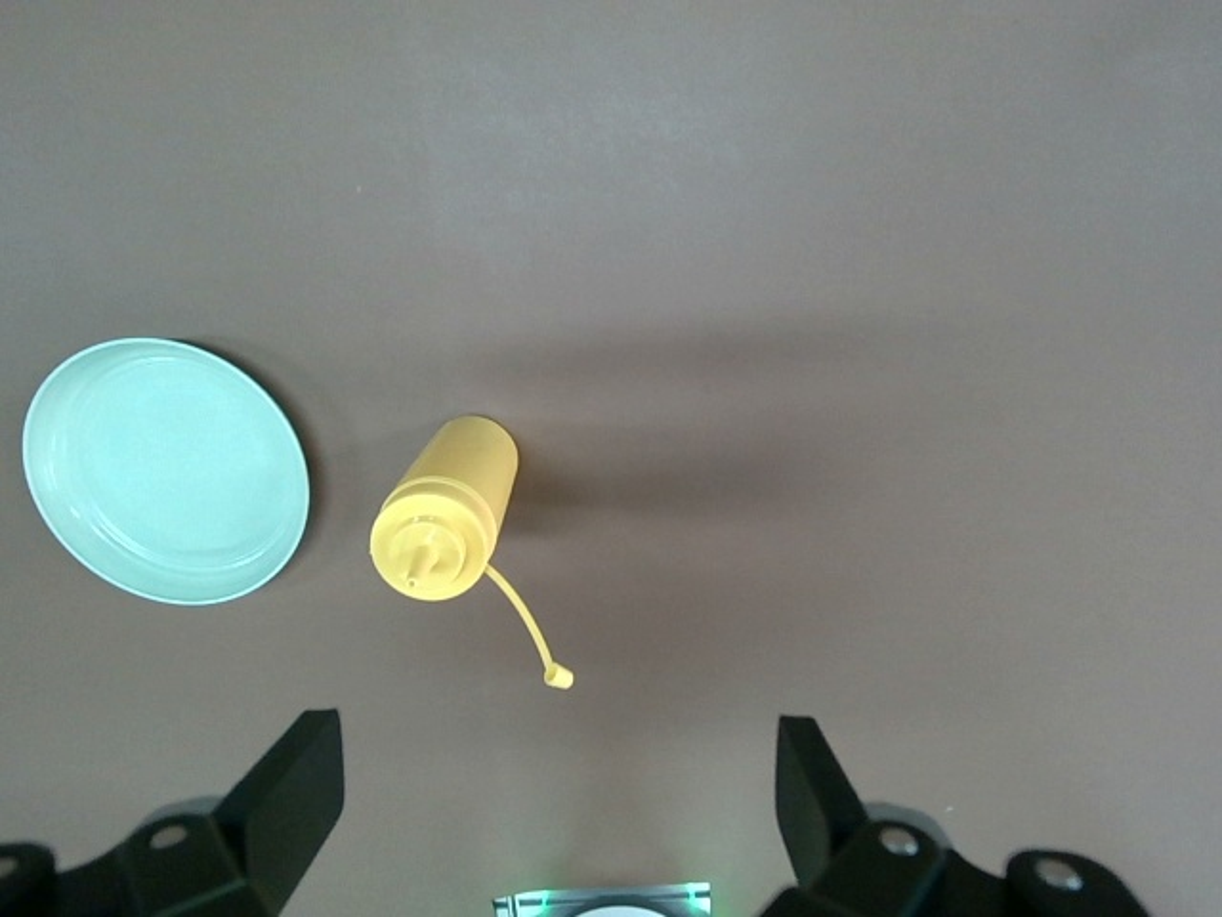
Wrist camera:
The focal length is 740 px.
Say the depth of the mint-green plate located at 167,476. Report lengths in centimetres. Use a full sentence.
The mint-green plate located at 167,476 lies at roughly 53.7cm from the camera.
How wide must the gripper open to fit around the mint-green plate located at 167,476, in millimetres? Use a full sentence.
The mint-green plate located at 167,476 is approximately 200mm in width.
